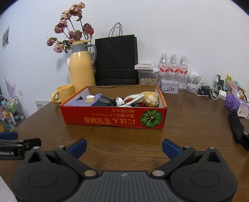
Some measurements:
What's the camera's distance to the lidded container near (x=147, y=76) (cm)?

61.3 cm

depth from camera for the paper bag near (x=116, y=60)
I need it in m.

0.627 m

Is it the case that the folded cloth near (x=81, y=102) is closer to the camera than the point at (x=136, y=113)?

nope

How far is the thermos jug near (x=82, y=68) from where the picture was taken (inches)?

21.4 in

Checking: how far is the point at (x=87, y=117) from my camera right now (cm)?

33.5 cm

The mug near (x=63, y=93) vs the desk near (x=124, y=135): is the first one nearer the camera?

nope

